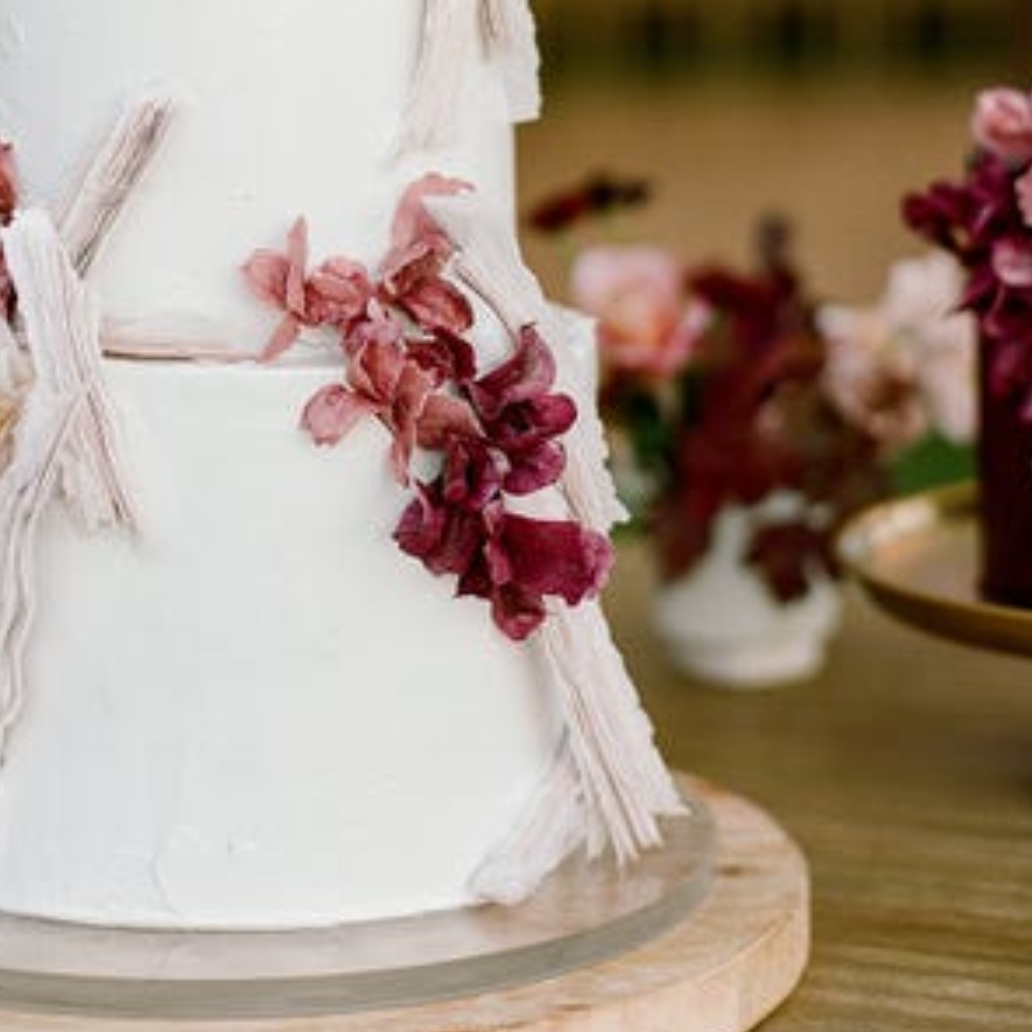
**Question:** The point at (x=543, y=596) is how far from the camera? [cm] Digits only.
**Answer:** 143.2

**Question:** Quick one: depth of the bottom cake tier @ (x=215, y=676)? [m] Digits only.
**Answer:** 1.438

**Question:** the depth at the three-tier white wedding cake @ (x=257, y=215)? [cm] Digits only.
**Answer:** 145.5

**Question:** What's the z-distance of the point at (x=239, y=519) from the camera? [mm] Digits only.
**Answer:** 1436

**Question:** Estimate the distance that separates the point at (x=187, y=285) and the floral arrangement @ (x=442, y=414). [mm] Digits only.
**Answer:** 86

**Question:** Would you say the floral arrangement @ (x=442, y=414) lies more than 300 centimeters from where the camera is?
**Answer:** No.

